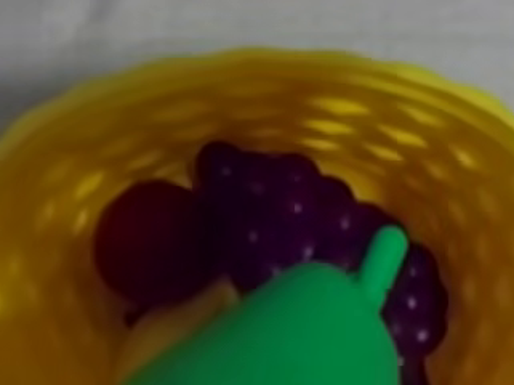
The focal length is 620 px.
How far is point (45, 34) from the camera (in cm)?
28.1
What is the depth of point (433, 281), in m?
0.235
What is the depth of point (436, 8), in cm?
26.1
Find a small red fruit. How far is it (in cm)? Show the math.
Position in the image: (143, 241)
Edge pixels: (130, 186), (169, 304)
Size in the image = sqrt((169 - 130)**2 + (304 - 186)**2) = 124 px
Actual size ~ 5.0 cm
Distance from the camera = focal length * actual size / size in the image = 620 * 5.0 / 124 = 25.0 cm
